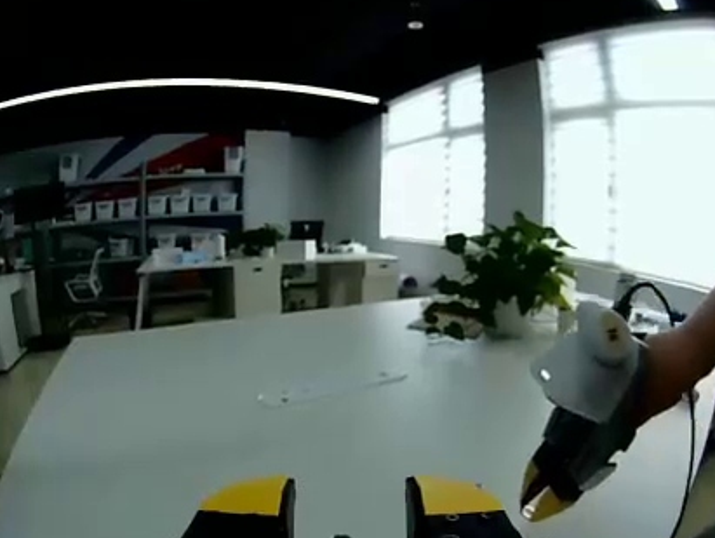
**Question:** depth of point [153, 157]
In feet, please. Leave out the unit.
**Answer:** 17.8

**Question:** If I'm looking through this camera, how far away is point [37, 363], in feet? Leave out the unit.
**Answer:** 8.4

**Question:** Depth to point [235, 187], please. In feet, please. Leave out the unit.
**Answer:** 19.8

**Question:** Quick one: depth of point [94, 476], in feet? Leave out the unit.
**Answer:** 1.1

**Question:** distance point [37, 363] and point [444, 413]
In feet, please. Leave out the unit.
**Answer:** 12.9

